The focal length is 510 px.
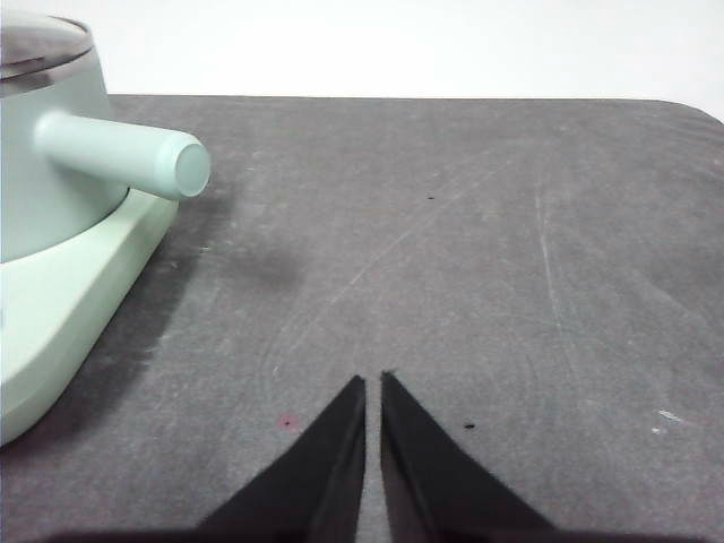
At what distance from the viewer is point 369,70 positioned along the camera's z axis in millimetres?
662

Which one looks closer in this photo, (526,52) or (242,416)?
(242,416)

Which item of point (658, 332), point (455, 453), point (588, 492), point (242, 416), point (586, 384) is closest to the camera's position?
point (455, 453)

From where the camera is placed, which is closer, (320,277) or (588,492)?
(588,492)

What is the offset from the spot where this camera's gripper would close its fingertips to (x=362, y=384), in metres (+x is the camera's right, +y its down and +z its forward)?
(-0.003, -0.004, -0.007)

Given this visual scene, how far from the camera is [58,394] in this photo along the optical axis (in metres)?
0.23

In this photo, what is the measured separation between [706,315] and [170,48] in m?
0.65

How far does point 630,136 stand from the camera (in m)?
0.58

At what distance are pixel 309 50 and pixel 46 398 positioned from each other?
545mm

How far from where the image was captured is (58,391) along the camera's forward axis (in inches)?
9.17

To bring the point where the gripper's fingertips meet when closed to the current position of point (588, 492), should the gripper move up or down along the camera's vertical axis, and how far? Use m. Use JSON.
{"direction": "down", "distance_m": 0.068}

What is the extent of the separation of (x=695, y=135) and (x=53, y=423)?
66.5 centimetres

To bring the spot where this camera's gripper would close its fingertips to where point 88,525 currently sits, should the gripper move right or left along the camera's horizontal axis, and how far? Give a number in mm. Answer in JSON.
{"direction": "left", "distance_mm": 116}

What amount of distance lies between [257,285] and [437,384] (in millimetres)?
140

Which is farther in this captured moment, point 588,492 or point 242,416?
point 242,416

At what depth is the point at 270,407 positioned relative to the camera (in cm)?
25.8

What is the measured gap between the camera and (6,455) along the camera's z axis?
23.2 centimetres

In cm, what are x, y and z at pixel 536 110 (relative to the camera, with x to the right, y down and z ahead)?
(21.0, -20.3, 65.0)

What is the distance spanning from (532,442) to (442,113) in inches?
18.90

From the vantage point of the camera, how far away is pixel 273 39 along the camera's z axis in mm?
641

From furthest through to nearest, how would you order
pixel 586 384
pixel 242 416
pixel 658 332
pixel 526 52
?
pixel 526 52 > pixel 658 332 > pixel 586 384 > pixel 242 416

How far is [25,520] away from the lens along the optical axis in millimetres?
208

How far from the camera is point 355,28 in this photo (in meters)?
0.63

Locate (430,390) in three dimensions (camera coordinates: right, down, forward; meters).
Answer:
(0.031, 0.064, 0.269)

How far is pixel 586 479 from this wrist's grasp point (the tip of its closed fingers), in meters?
0.16

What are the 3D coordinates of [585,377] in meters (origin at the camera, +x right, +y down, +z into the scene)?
(0.117, 0.059, 0.279)

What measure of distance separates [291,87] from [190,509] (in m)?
0.57
